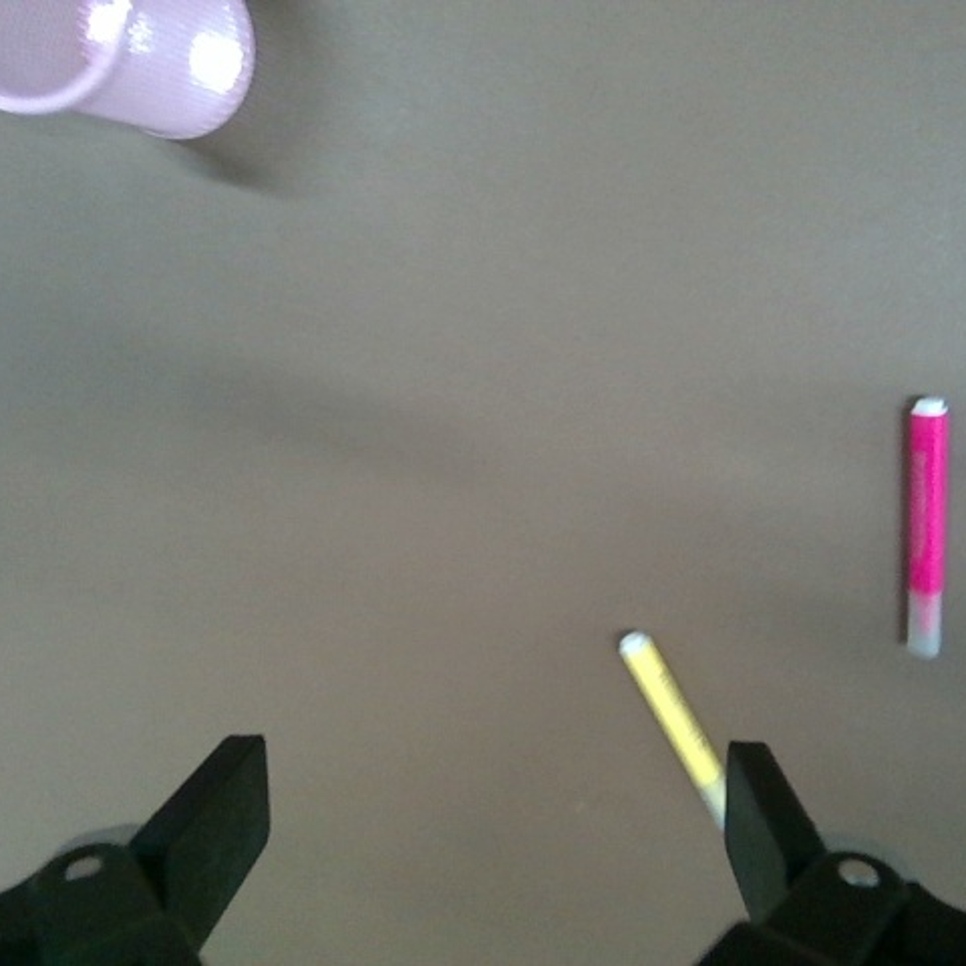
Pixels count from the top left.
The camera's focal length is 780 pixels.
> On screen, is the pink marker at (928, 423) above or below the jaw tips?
above
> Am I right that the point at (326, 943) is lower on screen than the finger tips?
yes
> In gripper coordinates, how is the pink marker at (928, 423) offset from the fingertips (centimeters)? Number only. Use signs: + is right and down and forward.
(18.7, -7.6, 20.4)
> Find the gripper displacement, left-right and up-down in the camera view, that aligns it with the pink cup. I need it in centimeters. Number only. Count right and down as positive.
(-13.4, -20.9)
